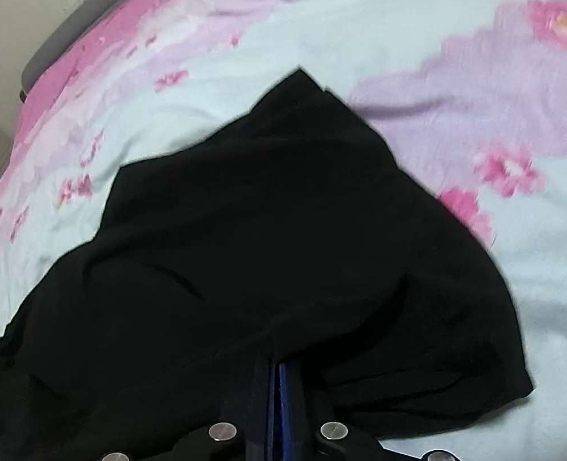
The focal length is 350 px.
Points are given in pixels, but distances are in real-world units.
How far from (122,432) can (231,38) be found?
17.65 inches

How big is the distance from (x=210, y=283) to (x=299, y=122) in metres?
0.126

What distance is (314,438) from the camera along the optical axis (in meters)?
0.072

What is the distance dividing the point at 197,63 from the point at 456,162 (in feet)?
1.079

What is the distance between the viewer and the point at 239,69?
1.109 ft

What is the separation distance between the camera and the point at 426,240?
0.511 ft

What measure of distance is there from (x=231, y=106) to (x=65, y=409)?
289mm

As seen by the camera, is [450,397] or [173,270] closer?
[450,397]

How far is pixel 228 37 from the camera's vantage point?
0.423 m

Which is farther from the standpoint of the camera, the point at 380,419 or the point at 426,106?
the point at 426,106

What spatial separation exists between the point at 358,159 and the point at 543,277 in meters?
0.125

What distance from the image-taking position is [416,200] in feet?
0.576

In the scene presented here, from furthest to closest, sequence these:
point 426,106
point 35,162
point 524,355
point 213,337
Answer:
point 35,162
point 426,106
point 213,337
point 524,355

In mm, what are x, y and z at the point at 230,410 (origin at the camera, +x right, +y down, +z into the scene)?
(-14, 49, 86)

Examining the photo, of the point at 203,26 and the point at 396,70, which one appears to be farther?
the point at 203,26

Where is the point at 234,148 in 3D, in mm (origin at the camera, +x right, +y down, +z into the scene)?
(-35, -59, 243)

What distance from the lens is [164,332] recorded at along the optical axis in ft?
0.630

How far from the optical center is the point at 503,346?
4.29 inches

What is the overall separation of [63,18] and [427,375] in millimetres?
2477

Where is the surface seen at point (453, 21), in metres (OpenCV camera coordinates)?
(0.140, -0.177, 0.227)

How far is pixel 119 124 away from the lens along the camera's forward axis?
37.4 centimetres

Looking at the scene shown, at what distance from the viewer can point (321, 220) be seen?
191mm

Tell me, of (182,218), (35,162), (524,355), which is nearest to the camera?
(524,355)
